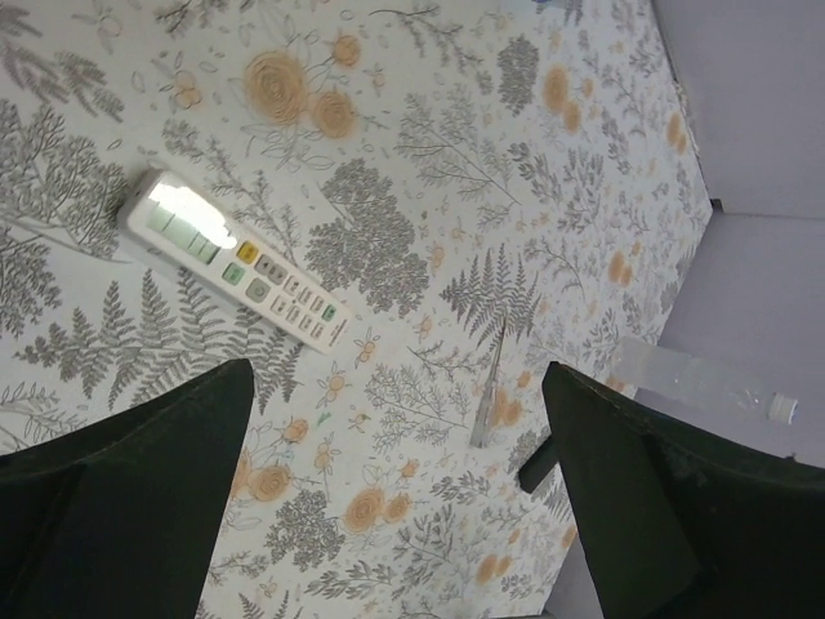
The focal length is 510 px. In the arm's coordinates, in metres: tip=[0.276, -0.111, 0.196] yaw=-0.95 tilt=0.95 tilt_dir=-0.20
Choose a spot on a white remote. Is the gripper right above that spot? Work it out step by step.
White remote: pixel (164, 213)
Spot straight below the gripper: (165, 280)
Gap right in the image: about -0.003 m
Gap up in the image: about 0.037 m
Image right, in the arm's axes = (cos(yaw), sin(yaw)) = (cos(-0.95), sin(-0.95)) = (0.582, -0.813)
Image up, in the arm's axes = (-sin(yaw), cos(yaw)) = (0.813, 0.582)
Move = gap right * image right + gap up * image up = -0.003 * (0.582, -0.813) + 0.037 * (0.813, 0.582) = (0.028, 0.024) m
Target = tip + move = (0.276, -0.111) + (0.028, 0.024) = (0.304, -0.087) m
Length of the move = sqrt(0.028^2 + 0.024^2) = 0.037 m
Lined up (within 0.02 m)? 0.037 >= 0.02, so no
